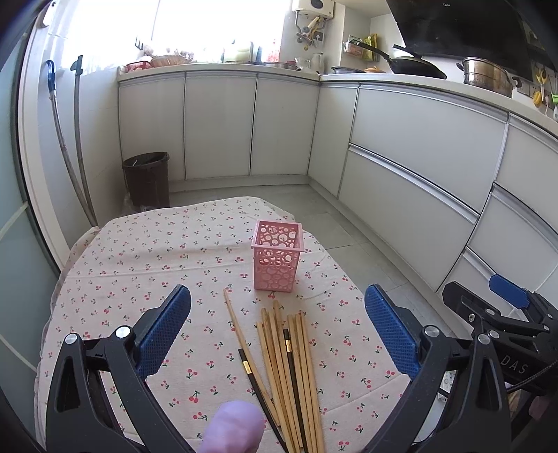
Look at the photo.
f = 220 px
For this photo, is the surface at 102,275 or the dark bin at 147,179 closer to the camera?
The surface at 102,275
What distance separates the pink perforated holder at 276,257 from the camera, in inches?
~12.7 inches
What's farther from the viewpoint: the surface at 438,294 or the cherry-print tablecloth at 139,250?
The surface at 438,294
Estimate how far from the lens the surface at 310,265 is. Measure in inches.
~17.1 inches
Looking at this photo, would you say the surface at 278,366 is nearer to the camera than the surface at 427,129?
Yep
Please compare the surface at 260,46 and the surface at 266,406 and say which is nearer to the camera.
The surface at 266,406
